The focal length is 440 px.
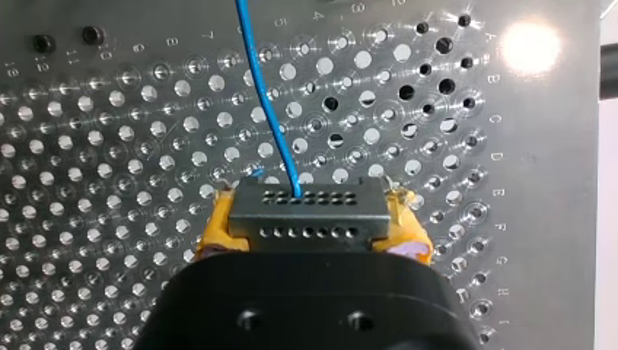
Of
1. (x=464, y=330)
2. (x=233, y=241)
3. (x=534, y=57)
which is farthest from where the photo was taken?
(x=534, y=57)

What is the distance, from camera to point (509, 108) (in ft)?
0.738

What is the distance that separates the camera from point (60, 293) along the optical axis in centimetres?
29.7

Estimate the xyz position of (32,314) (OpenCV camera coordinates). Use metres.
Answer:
(-0.191, 0.093, 0.304)

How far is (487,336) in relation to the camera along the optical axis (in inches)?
10.33

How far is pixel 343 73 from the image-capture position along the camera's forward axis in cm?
23.1

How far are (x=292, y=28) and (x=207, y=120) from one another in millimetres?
69

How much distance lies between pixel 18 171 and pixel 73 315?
104 millimetres

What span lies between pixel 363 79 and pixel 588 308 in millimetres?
183

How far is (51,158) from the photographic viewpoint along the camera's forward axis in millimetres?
268

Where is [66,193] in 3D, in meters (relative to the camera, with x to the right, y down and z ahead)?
(-0.151, 0.008, 0.275)

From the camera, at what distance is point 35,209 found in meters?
0.279

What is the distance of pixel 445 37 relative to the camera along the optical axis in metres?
0.219

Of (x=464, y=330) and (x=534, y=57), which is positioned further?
(x=534, y=57)

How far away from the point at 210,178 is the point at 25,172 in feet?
0.392

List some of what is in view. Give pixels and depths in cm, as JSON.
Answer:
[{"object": "connector", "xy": [306, 215], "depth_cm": 11.5}]

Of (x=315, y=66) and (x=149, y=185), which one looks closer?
(x=315, y=66)

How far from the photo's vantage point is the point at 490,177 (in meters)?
0.236
